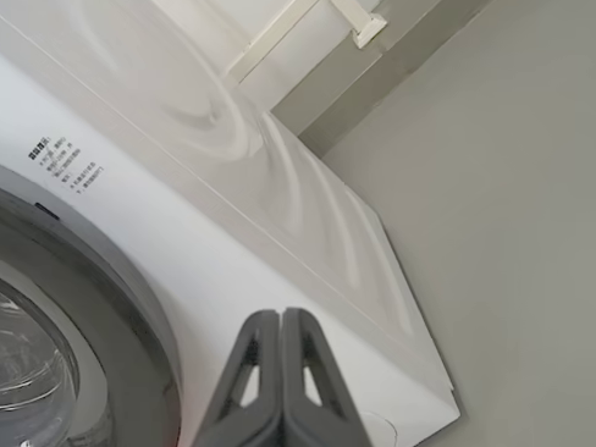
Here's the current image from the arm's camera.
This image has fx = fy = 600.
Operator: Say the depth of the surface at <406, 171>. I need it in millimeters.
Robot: about 1055 millimeters
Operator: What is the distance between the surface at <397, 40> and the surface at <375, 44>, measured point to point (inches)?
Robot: about 2.6 inches
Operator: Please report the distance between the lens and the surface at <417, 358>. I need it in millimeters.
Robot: about 637 millimeters
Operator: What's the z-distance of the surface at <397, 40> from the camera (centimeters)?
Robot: about 124.3 centimeters
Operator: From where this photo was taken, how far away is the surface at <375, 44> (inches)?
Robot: about 51.1 inches
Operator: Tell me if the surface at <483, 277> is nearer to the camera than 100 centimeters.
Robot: yes
